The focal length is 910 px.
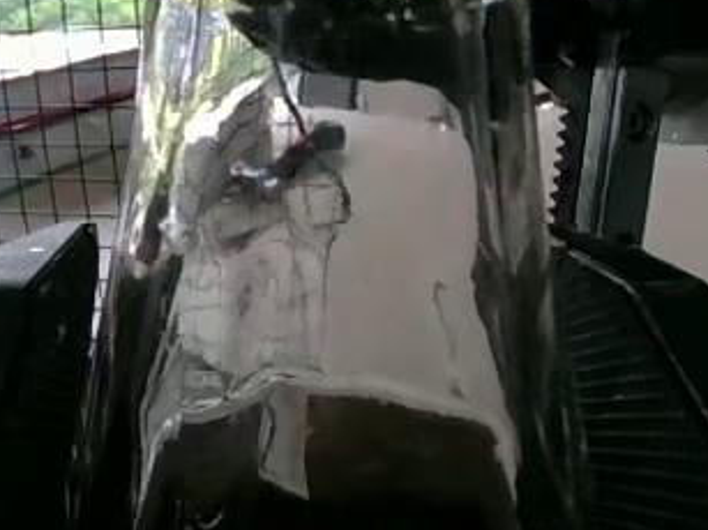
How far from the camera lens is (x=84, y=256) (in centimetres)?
8.1

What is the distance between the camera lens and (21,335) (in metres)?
0.07

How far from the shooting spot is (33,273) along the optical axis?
2.88 inches

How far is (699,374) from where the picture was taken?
7.1 cm

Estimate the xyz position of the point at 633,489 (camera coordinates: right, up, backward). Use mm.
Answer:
(21, -17, -74)

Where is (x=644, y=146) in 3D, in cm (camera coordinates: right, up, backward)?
(4.2, 1.8, -13.7)

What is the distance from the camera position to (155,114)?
0.07 m

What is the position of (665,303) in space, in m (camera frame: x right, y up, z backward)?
(0.025, -0.003, -0.078)

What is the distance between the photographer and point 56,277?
0.245 feet

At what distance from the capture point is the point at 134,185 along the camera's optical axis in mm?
70

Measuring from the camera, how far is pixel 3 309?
6.9cm

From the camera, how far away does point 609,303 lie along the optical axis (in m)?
0.08

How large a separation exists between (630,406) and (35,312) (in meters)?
0.05
